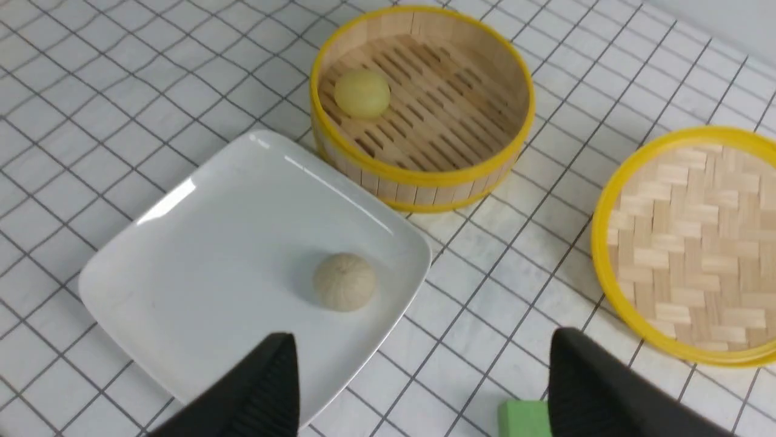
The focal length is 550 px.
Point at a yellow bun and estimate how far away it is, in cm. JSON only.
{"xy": [362, 90], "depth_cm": 53.9}
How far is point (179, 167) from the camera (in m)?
0.55
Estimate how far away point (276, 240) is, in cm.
51.3
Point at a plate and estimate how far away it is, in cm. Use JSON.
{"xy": [195, 284], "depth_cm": 48.7}
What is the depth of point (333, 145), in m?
0.51
